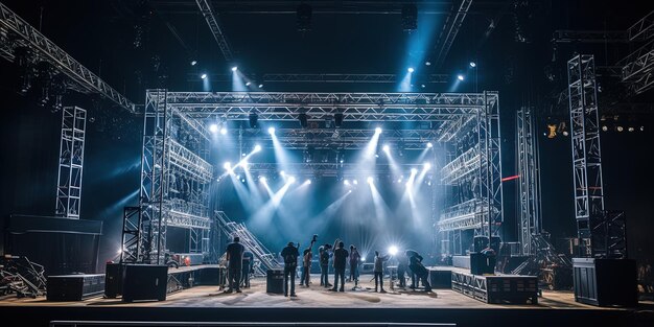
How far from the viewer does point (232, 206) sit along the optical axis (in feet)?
104

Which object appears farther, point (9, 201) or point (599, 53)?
point (599, 53)

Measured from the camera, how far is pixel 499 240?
17.9 m

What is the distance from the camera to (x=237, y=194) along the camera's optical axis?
3169 cm

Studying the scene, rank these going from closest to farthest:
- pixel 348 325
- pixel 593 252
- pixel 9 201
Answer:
pixel 348 325
pixel 593 252
pixel 9 201

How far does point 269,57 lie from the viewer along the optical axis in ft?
69.9

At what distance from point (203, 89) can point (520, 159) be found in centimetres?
1474

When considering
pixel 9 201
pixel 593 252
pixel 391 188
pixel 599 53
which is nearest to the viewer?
pixel 593 252

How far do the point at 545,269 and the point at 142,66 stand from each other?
59.0 ft

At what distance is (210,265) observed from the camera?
20.5 metres

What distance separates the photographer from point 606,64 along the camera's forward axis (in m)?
18.1

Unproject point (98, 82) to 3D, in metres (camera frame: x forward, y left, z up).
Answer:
(17.84, 8.46, 3.02)

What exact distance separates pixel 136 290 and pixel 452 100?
1447cm

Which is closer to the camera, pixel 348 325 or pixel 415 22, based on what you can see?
pixel 348 325

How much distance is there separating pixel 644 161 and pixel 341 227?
58.4 ft

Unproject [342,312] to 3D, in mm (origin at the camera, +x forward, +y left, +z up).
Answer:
(11227, -353, -3482)

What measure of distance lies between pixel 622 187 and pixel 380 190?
46.7 ft

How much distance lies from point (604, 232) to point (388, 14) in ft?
32.4

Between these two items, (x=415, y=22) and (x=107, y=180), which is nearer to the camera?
(x=415, y=22)

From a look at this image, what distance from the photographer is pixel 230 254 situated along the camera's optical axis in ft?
50.0

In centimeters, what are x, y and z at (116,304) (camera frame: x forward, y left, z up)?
(1198, 523, -351)

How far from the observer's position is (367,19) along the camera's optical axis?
17.7m

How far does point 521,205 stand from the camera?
65.8 feet
